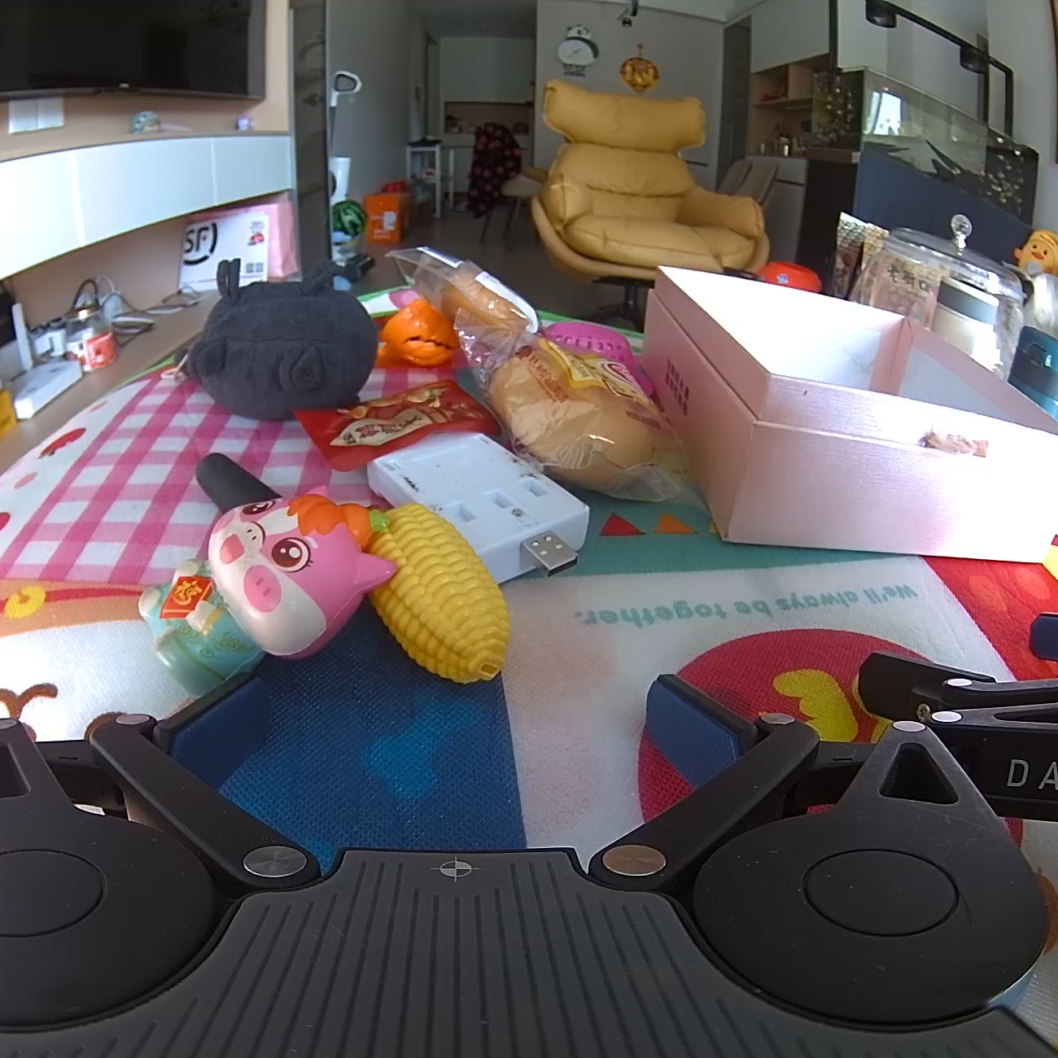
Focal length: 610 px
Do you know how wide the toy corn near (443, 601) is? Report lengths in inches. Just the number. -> 1.2
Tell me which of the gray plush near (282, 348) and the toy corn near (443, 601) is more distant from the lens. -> gray plush
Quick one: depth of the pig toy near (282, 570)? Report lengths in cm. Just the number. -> 14.6
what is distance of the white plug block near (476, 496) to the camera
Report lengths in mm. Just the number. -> 205
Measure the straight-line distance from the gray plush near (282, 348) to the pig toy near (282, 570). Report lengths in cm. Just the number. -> 14.8
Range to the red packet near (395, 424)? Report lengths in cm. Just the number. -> 25.1
